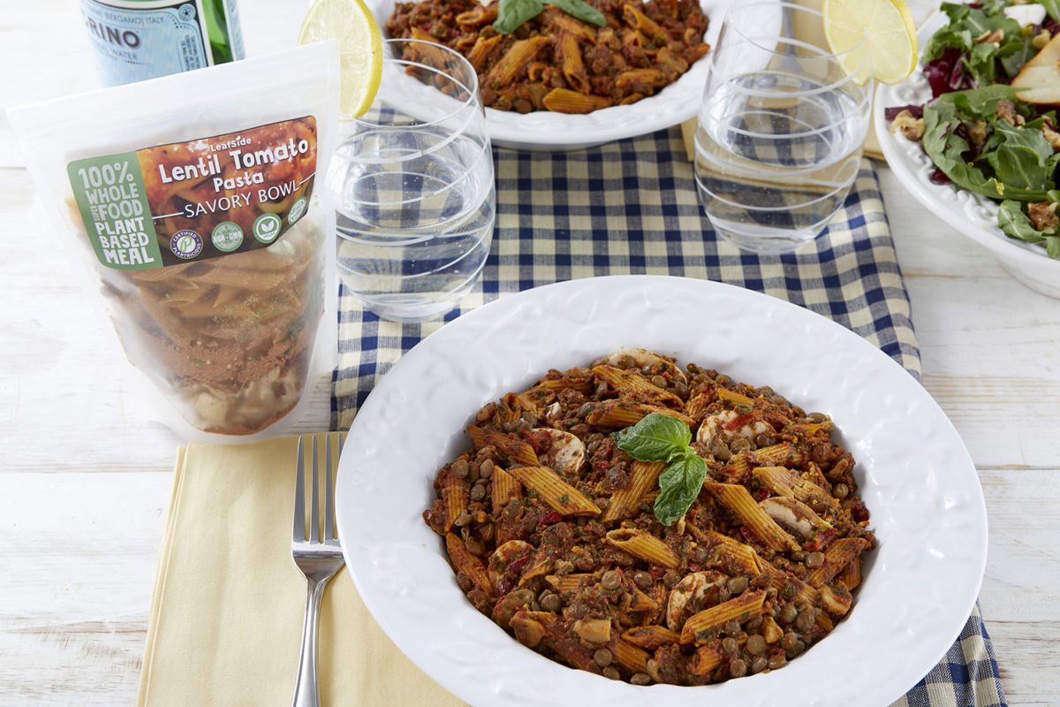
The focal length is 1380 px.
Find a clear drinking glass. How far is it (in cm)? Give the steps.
Location: (415, 186)
Endpoints: (403, 319), (428, 43)
Apparent span = sqrt((428 - 403)**2 + (319 - 43)**2) = 277 px
Physical span ~ 15.2 cm
Distance = focal length * physical span / apparent span = 1380 * 15.2 / 277 = 75.7 cm
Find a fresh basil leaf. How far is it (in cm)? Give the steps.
Location: (654, 437)
Endpoints: (616, 441), (691, 435)
Apparent span = sqrt((691 - 616)**2 + (441 - 435)**2) = 75 px
Physical span ~ 3.4 cm
Distance = focal length * physical span / apparent span = 1380 * 3.4 / 75 = 62.6 cm
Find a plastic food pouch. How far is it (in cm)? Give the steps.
Location: (203, 230)
Endpoints: (162, 78), (261, 434)
Apparent span = sqrt((261 - 162)**2 + (434 - 78)**2) = 370 px
Physical span ~ 17.0 cm
Distance = focal length * physical span / apparent span = 1380 * 17.0 / 370 = 63.4 cm
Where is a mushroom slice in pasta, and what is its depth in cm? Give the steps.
Location: (730, 427)
Endpoints: (696, 432), (768, 423)
Apparent span = sqrt((768 - 696)**2 + (432 - 423)**2) = 73 px
Physical span ~ 3.5 cm
Distance = focal length * physical span / apparent span = 1380 * 3.5 / 73 = 66.2 cm
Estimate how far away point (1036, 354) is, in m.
0.804
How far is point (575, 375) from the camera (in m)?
0.696
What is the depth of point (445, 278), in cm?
77.6
